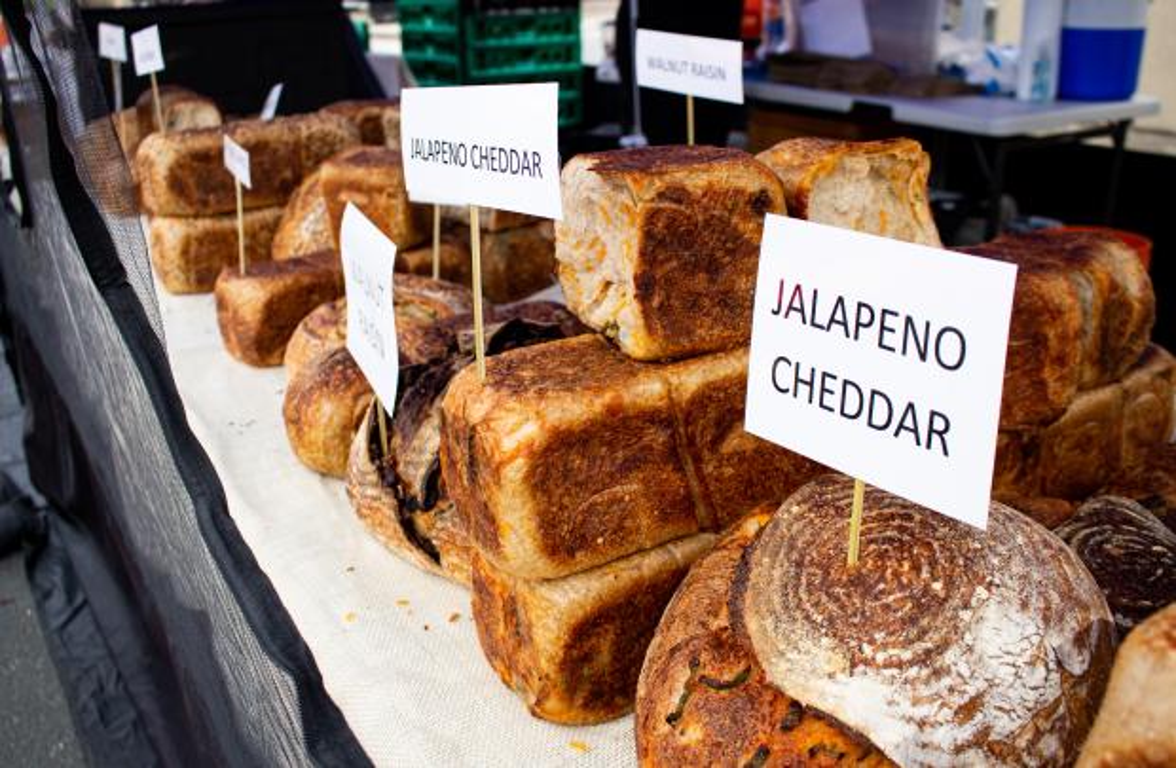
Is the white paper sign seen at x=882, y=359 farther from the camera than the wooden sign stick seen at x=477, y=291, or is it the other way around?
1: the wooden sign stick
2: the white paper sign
1
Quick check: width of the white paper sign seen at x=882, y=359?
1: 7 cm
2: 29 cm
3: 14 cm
3
